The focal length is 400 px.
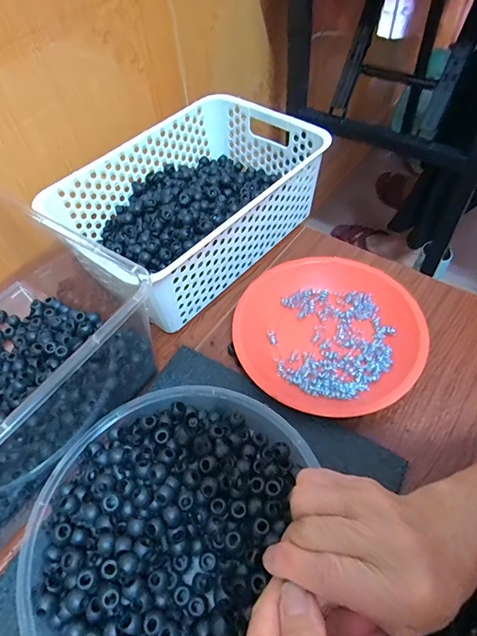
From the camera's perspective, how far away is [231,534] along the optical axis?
0.313m

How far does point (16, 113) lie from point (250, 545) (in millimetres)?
505

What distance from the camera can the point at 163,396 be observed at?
0.380 m

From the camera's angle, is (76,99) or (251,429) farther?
(76,99)

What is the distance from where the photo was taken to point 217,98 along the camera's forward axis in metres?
0.546

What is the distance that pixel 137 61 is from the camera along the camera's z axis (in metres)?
0.551

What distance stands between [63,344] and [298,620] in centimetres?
33.4

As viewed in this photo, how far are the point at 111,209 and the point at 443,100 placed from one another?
557 millimetres

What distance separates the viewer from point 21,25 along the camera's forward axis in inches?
16.73

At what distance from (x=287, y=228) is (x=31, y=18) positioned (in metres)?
0.364

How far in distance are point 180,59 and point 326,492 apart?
0.639m

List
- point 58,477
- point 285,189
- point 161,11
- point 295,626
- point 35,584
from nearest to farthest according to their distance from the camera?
point 295,626, point 35,584, point 58,477, point 285,189, point 161,11

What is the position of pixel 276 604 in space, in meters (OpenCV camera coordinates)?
(0.020, 0.152, 0.212)

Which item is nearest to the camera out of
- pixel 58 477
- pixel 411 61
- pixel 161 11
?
pixel 58 477

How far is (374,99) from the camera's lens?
1.289 metres

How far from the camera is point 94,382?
37.8cm

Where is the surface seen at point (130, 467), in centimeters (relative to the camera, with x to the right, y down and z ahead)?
(-9.2, 12.8, 34.4)

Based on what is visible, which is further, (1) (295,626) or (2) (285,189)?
(2) (285,189)

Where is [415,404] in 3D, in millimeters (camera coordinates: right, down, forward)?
(174, 85, 394)

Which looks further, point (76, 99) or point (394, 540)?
point (76, 99)

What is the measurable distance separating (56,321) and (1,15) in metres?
0.317

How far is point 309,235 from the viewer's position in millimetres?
530

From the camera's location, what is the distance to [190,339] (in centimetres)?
45.9
